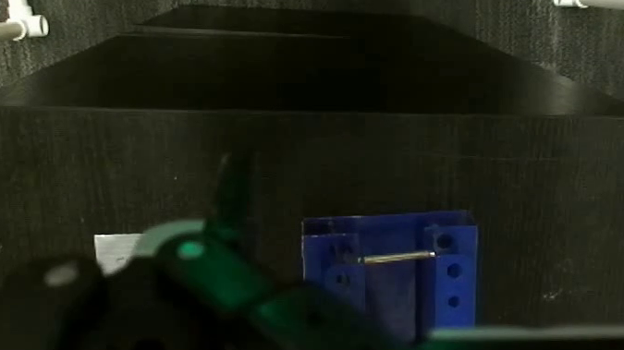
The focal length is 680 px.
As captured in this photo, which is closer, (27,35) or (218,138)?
(218,138)

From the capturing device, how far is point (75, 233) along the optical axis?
0.497m

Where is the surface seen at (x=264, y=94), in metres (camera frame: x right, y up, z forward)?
(-0.038, 0.065, 0.545)

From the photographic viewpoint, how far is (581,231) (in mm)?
506

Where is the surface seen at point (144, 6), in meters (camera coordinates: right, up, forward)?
(-0.343, 0.346, 1.396)

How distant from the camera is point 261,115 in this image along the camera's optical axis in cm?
48.6

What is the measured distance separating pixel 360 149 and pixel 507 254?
0.138 metres

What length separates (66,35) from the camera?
1402 millimetres

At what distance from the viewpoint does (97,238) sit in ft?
1.634

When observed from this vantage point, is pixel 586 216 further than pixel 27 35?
No

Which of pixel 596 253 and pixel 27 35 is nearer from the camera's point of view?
pixel 596 253

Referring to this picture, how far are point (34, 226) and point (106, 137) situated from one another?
0.084 metres

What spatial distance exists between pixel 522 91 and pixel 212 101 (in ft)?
0.864

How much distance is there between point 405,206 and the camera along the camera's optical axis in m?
0.499

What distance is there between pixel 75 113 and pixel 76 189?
55 millimetres

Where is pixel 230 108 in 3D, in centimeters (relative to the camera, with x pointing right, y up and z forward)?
(-5.9, 4.8, 49.1)

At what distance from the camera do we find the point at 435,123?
48.8 cm

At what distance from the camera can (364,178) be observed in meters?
0.494

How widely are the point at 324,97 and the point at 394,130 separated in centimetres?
7.4

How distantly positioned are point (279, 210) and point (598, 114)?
0.244m

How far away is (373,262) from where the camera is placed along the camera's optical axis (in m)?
0.478
